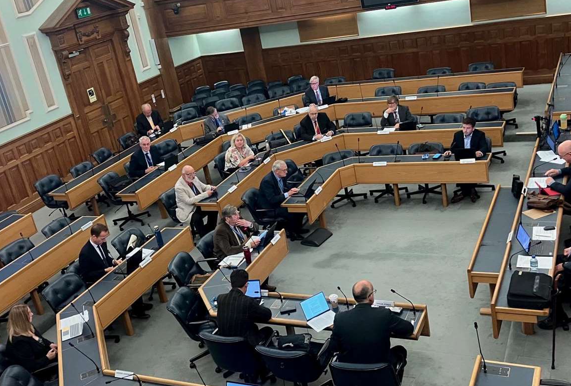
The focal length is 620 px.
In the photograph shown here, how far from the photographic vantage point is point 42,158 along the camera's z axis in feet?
38.9

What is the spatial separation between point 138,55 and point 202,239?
8717 mm

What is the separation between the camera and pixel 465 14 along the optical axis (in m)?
13.8

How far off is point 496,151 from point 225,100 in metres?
6.25

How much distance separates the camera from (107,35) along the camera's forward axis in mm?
13589

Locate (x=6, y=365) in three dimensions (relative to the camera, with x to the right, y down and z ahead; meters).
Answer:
(-2.57, 1.59, 5.73)

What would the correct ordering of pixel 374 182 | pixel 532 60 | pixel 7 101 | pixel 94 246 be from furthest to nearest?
1. pixel 532 60
2. pixel 7 101
3. pixel 374 182
4. pixel 94 246

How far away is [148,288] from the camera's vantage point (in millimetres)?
7214

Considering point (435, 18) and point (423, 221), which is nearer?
point (423, 221)

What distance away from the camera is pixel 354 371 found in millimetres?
4486

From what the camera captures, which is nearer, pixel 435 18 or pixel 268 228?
pixel 268 228

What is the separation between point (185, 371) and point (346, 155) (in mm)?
4400

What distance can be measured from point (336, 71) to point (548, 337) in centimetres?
1114

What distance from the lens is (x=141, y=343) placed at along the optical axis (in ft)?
22.7

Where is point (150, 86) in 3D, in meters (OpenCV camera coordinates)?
(-3.29, -2.59, 15.05)

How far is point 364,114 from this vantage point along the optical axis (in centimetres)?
1093

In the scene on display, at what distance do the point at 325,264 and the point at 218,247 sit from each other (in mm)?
1444

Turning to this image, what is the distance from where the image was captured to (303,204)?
810 cm

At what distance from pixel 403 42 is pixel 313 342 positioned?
10.6 m

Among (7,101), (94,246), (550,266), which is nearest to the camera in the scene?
(550,266)

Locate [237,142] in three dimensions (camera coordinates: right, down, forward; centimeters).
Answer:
(-75, -80, 976)

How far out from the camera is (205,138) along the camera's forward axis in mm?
11327

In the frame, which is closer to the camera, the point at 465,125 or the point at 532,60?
the point at 465,125
